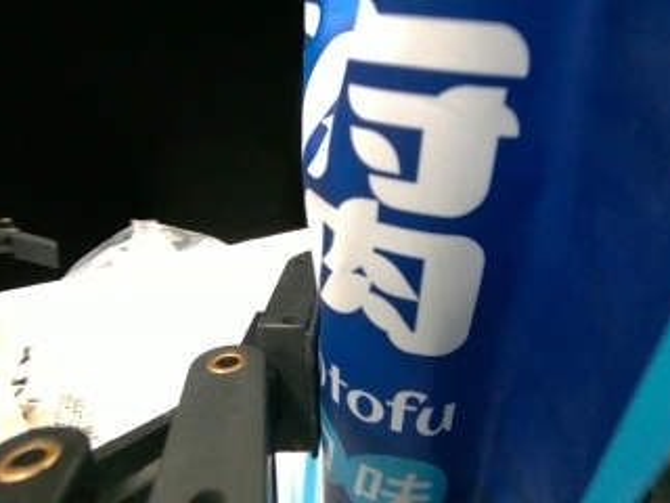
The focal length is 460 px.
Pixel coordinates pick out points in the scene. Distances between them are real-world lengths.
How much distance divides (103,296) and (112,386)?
0.077 m

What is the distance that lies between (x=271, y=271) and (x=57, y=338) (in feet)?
0.770

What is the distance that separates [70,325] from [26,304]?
135 millimetres

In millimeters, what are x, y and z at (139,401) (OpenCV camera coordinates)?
(-157, 121, 382)

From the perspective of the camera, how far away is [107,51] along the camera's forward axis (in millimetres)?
490

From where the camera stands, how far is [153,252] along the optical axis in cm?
42.9

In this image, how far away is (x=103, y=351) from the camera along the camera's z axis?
1.380 feet

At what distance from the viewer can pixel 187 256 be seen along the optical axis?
444 mm

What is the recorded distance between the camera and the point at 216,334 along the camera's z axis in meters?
0.444

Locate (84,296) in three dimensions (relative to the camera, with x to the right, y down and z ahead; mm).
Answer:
(-210, 38, 403)

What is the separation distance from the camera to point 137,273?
0.423 meters

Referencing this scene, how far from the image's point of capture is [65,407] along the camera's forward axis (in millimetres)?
371

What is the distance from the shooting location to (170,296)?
17.69 inches

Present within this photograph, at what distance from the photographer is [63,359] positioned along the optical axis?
1.308 ft

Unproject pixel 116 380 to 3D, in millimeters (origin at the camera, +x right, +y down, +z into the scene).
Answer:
(-182, 108, 397)
